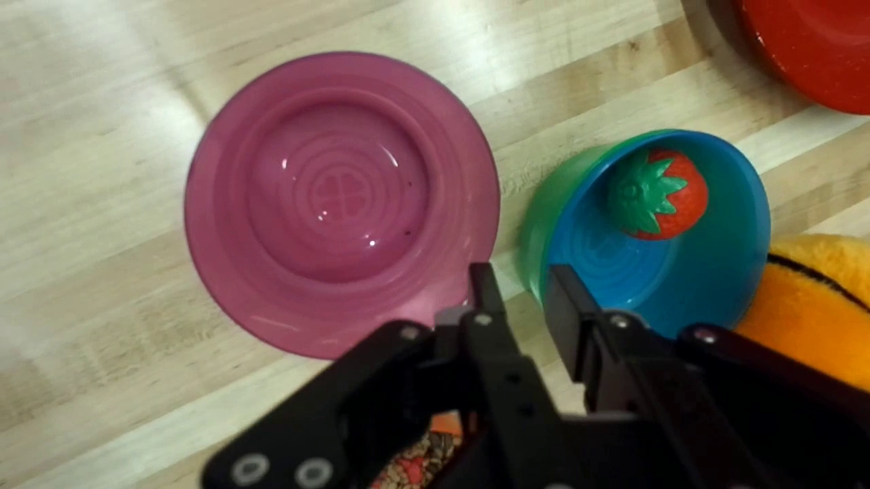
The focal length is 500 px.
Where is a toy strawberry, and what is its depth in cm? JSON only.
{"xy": [656, 191], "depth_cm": 22.0}
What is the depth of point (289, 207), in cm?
18.8
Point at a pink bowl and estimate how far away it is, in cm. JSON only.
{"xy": [342, 194], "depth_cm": 19.1}
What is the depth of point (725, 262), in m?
0.253
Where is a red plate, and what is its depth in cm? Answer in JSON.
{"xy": [811, 32], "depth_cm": 26.7}
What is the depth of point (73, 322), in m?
0.215
